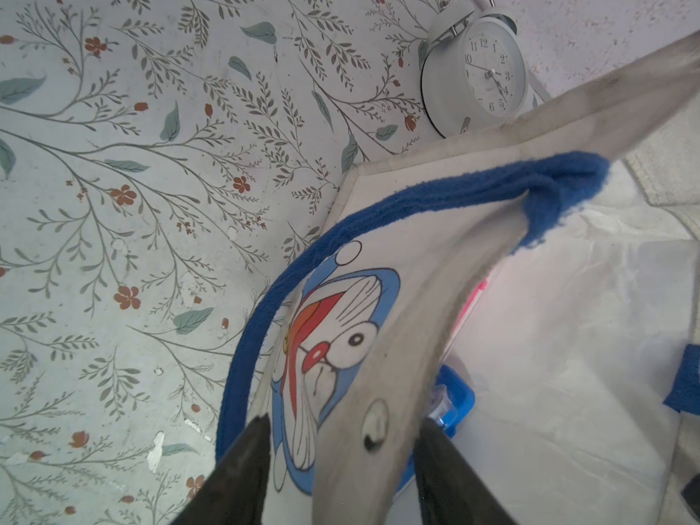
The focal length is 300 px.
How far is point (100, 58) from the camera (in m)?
0.232
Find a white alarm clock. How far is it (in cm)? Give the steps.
Location: (475, 87)
Edges: (421, 76), (520, 49)
Apparent span = sqrt((520 - 421)^2 + (76 - 49)^2) = 103 px
Real span ≈ 11.7 cm
Distance from the camera = focal length * real span / apparent span = 300 * 11.7 / 103 = 34.1 cm
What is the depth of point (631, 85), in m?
0.091
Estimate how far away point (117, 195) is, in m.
0.237
